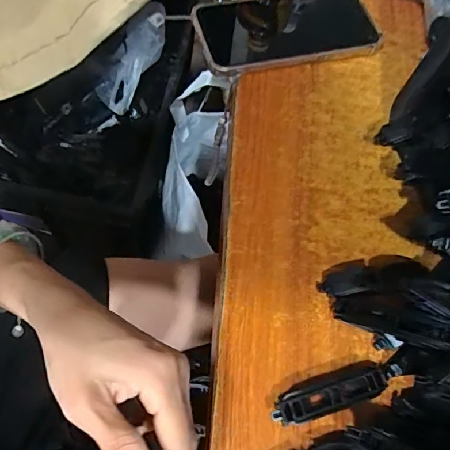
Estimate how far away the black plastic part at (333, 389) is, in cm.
28.8
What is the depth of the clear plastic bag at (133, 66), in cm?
78.1
